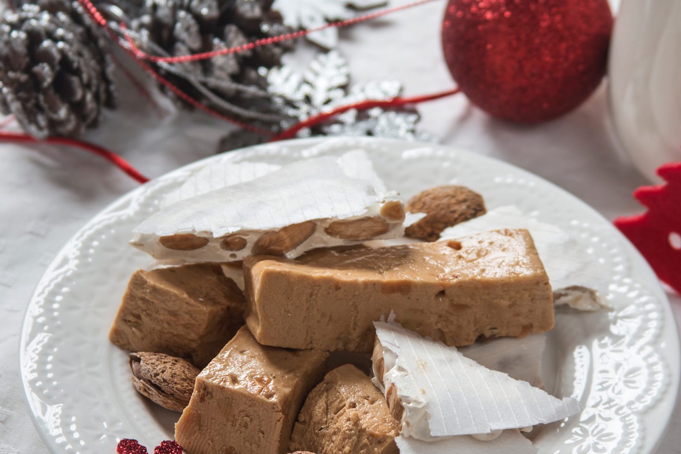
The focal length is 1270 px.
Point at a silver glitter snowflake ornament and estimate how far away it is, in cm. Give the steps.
Position in the image: (330, 96)
Edge pixels: (227, 135), (417, 112)
Span in the image = √((417 - 227)² + (135 - 112)²) = 191 px
Physical span ≈ 7.8 cm
Depth = focal length × physical span / span in the image = 1270 × 7.8 / 191 = 51.9 cm
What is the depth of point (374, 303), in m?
0.386
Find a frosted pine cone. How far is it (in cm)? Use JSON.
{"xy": [212, 30], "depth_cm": 49.8}
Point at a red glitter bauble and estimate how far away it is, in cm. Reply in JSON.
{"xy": [527, 35], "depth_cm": 47.4}
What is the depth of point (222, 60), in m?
0.494
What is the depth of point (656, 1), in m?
0.434
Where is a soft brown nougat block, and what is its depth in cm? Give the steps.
Position in the image: (401, 289)
Edge pixels: (246, 303), (547, 283)
Span in the image = √((547 - 246)² + (303 - 283)²) = 302 px
Physical span ≈ 9.2 cm
Depth = focal length × physical span / span in the image = 1270 × 9.2 / 302 = 38.7 cm
